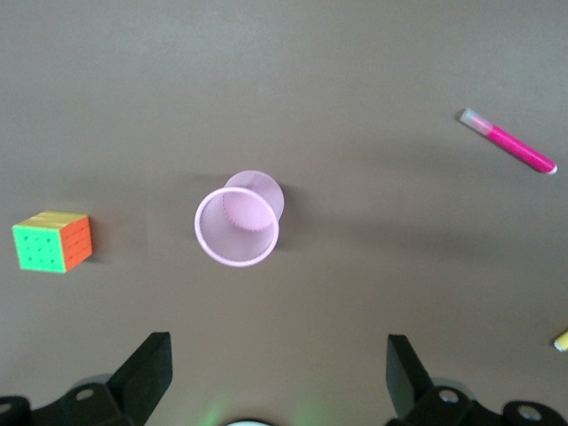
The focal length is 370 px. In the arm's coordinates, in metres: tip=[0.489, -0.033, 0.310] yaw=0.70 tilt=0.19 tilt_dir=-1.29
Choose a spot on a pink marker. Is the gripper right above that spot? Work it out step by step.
Pink marker: pixel (509, 141)
Where the gripper would land: (314, 201)
Offset right in the picture ~ 0.231 m
Offset up in the picture ~ 0.076 m
Picture right, in the arm's axes = (cos(yaw), sin(yaw)) = (cos(0.70), sin(0.70)) = (0.765, 0.644)
Picture up, in the arm's axes = (-sin(yaw), cos(yaw)) = (-0.644, 0.765)
Move = offset right * picture right + offset up * picture up = 0.231 * (0.765, 0.644) + 0.076 * (-0.644, 0.765) = (0.128, 0.207) m
New position = tip + move = (0.489, -0.033) + (0.128, 0.207) = (0.617, 0.174) m
Length of the move = sqrt(0.128**2 + 0.207**2) = 0.243 m
Lined up (within 0.02 m)? 0.243 >= 0.02, so no
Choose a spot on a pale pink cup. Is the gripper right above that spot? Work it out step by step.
Pale pink cup: pixel (238, 226)
Where the gripper would land: (314, 201)
Offset right in the picture ~ -0.100 m
Offset up in the picture ~ -0.032 m
Picture right, in the arm's axes = (cos(yaw), sin(yaw)) = (cos(0.70), sin(0.70)) = (0.765, 0.644)
Picture up, in the arm's axes = (-sin(yaw), cos(yaw)) = (-0.644, 0.765)
Move = offset right * picture right + offset up * picture up = -0.100 * (0.765, 0.644) + (-0.032) * (-0.644, 0.765) = (-0.056, -0.089) m
New position = tip + move = (0.489, -0.033) + (-0.056, -0.089) = (0.433, -0.122) m
Length of the move = sqrt((-0.056)**2 + (-0.089)**2) = 0.105 m
Lined up (within 0.02 m)? 0.105 >= 0.02, so no
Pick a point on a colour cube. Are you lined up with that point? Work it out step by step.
Colour cube: pixel (53, 242)
Where the gripper would land: (314, 201)
Offset right in the picture ~ -0.323 m
Offset up in the picture ~ -0.039 m
Picture right, in the arm's axes = (cos(yaw), sin(yaw)) = (cos(0.70), sin(0.70)) = (0.765, 0.644)
Picture up, in the arm's axes = (-sin(yaw), cos(yaw)) = (-0.644, 0.765)
Move = offset right * picture right + offset up * picture up = -0.323 * (0.765, 0.644) + (-0.039) * (-0.644, 0.765) = (-0.222, -0.238) m
New position = tip + move = (0.489, -0.033) + (-0.222, -0.238) = (0.267, -0.271) m
Length of the move = sqrt((-0.222)**2 + (-0.238)**2) = 0.325 m
Lined up (within 0.02 m)? 0.325 >= 0.02, so no
